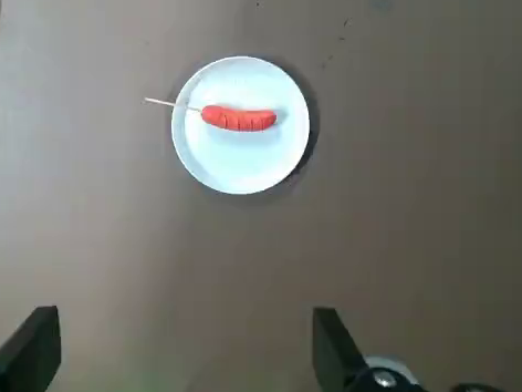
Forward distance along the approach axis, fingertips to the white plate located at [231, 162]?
About 44.4 centimetres.
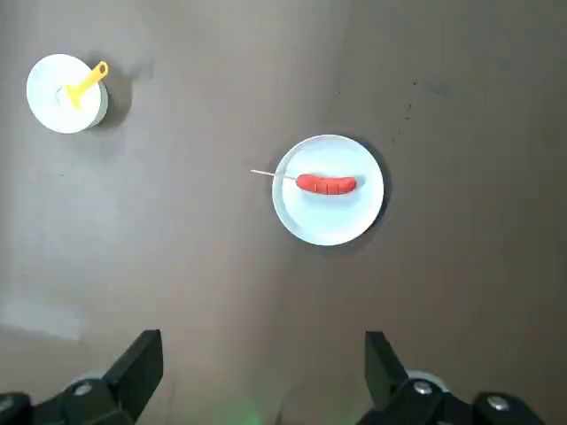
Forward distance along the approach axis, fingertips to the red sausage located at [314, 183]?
About 40.8 centimetres.
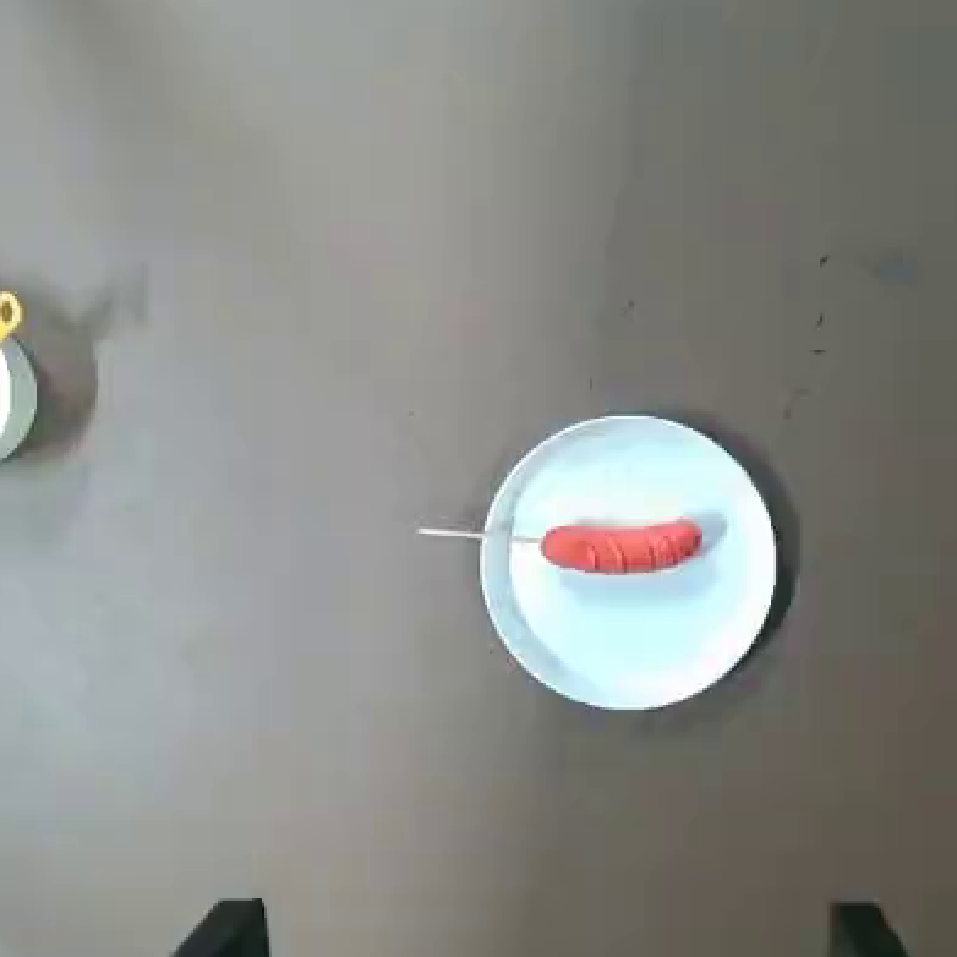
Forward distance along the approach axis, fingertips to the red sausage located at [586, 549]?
About 42.7 centimetres.
